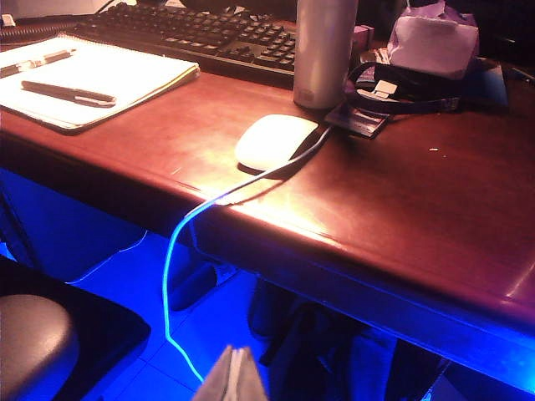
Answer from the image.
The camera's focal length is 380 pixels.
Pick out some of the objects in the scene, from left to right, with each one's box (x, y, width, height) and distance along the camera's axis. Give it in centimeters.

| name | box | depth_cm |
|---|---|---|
| spiral notebook | [0, 34, 199, 97] | 50.7 |
| pen | [0, 49, 75, 29] | 51.4 |
| black chair | [0, 256, 150, 145] | 28.2 |
| pen | [21, 80, 94, 28] | 45.5 |
| black keyboard | [69, 3, 226, 86] | 55.9 |
| white computer mouse | [235, 114, 83, 57] | 37.1 |
| id card | [325, 103, 65, 35] | 42.5 |
| pink tissue pack | [387, 0, 92, 80] | 47.8 |

